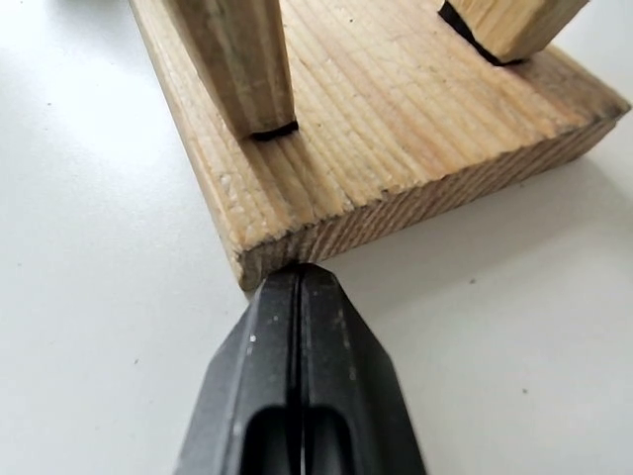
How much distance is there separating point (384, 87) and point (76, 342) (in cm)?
12.2

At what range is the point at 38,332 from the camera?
86mm

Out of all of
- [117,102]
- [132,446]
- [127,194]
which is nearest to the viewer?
[132,446]

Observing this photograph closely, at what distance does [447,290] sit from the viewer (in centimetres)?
9.5

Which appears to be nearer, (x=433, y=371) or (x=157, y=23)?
(x=433, y=371)

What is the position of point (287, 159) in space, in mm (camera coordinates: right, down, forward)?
(-6, -27, 85)

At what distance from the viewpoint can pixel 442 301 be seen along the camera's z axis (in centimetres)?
9.4

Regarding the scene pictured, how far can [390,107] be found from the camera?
0.095m

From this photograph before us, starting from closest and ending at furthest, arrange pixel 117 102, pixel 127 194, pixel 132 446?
pixel 132 446, pixel 127 194, pixel 117 102

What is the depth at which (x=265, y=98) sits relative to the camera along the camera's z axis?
78 millimetres

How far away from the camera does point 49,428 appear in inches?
2.98

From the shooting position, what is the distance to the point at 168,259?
9.7 centimetres

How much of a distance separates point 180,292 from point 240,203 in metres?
0.036

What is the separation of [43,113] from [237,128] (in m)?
0.103

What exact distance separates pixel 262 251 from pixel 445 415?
0.212 ft

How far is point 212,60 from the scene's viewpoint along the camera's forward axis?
0.066m

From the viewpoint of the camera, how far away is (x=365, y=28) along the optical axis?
11.4 cm

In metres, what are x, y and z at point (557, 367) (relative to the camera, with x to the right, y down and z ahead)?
(0.072, 0.033, 0.087)

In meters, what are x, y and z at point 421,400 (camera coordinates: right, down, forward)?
(0.031, 0.039, 0.081)

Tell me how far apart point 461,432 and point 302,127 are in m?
0.095

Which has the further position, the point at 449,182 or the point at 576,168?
the point at 576,168

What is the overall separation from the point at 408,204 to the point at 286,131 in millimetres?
42

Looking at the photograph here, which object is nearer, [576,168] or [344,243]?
[344,243]
